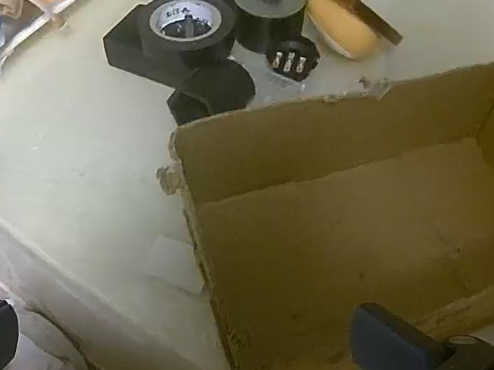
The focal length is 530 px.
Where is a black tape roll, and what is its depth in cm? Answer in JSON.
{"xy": [182, 29], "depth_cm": 36.8}
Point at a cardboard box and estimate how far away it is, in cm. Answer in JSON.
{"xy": [449, 198], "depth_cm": 31.0}
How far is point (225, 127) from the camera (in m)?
0.269
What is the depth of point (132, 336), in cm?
29.9
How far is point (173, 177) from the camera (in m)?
0.254
